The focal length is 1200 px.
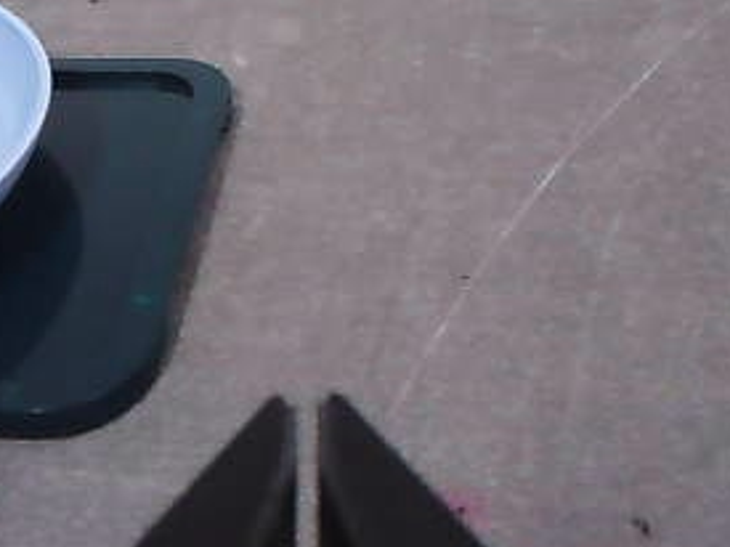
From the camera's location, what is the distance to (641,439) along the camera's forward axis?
279mm

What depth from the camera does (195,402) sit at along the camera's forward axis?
29.0cm

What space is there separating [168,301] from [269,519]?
0.215 meters

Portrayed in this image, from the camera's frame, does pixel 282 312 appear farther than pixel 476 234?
No

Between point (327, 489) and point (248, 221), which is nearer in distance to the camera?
point (327, 489)

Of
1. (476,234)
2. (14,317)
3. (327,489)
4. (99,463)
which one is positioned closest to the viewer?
(327,489)

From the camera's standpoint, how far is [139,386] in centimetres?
28.8

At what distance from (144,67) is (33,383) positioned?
145mm

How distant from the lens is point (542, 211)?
34.5 cm

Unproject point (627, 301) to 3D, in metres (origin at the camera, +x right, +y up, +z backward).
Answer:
(0.067, -0.007, -0.314)

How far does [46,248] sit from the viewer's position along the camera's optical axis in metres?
0.329

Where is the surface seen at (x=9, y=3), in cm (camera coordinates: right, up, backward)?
(-13.8, 10.4, -45.1)

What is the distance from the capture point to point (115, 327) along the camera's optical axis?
301 millimetres

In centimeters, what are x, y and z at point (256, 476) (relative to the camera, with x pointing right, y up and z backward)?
(-0.9, -1.7, -10.4)

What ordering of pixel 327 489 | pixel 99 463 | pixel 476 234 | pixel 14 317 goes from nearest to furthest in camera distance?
pixel 327 489
pixel 99 463
pixel 14 317
pixel 476 234

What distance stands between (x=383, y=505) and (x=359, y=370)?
0.647ft

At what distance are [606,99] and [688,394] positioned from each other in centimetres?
13.1

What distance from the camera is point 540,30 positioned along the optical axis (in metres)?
0.427

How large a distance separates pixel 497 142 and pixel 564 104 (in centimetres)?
3.1

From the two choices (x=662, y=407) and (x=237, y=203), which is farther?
(x=237, y=203)

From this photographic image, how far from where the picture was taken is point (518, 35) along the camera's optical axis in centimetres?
42.3

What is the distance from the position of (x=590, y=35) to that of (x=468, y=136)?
0.257 ft

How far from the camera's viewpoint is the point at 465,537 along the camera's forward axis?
0.314ft
